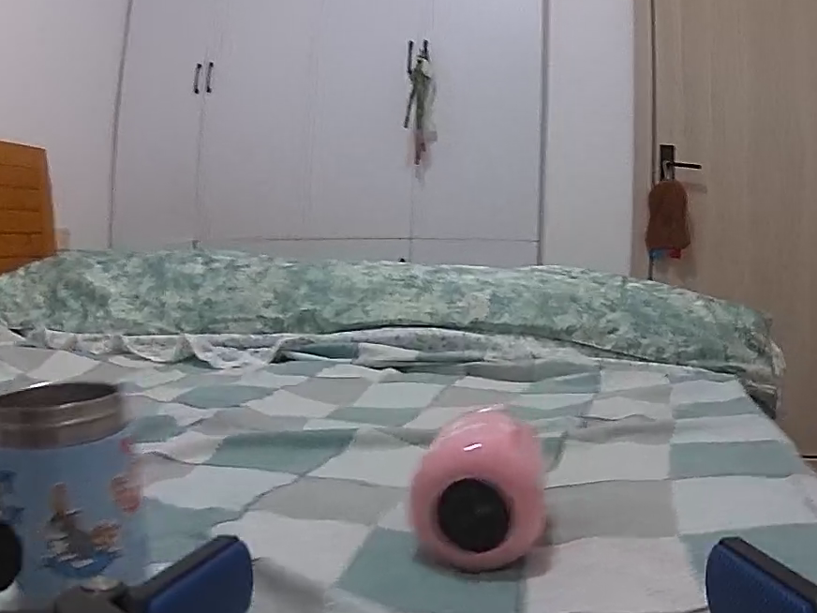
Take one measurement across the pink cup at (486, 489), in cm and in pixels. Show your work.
Real size ≈ 7.5 cm
Edges: (410, 491), (543, 488)
Size in pixels = sqrt((543 - 410)^2 + (491 - 488)^2) = 133 px
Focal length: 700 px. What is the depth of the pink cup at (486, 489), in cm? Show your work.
Distance = focal length * real size / size in pixels = 700 * 7.5 / 133 = 39.5 cm
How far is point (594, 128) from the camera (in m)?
2.127
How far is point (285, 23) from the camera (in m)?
2.213
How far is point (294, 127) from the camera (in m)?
2.266
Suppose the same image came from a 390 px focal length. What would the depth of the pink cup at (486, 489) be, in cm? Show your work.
Distance = focal length * real size / size in pixels = 390 * 7.5 / 133 = 22.0 cm
